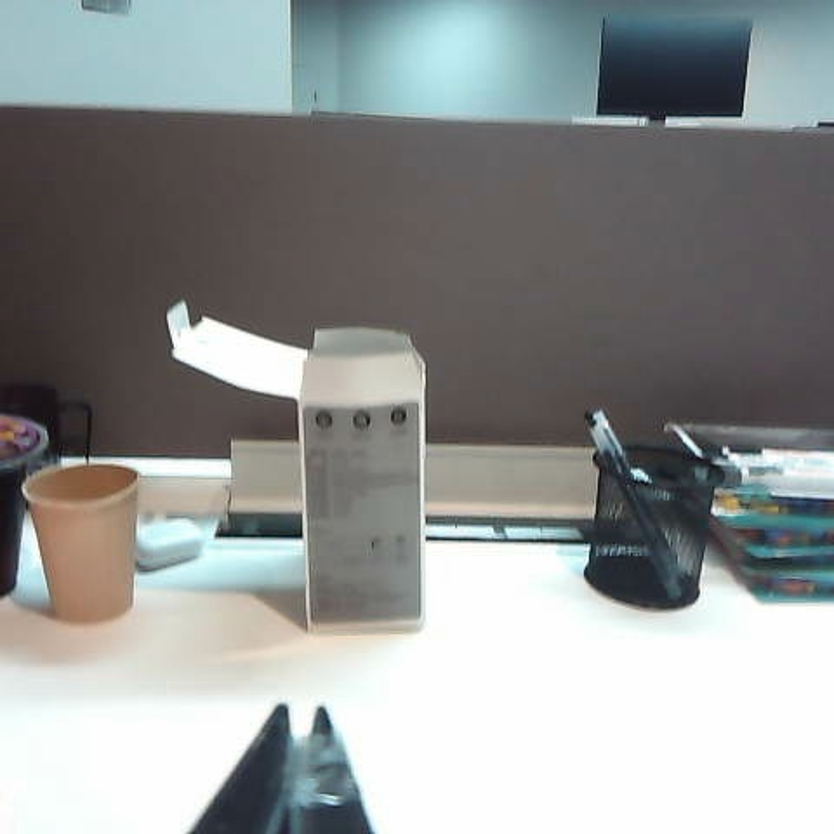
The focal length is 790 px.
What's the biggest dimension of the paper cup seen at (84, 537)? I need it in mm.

roughly 106 millimetres

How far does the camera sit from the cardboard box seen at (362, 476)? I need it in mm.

roughly 495 millimetres

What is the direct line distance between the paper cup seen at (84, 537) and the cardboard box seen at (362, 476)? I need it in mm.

roughly 184 millimetres

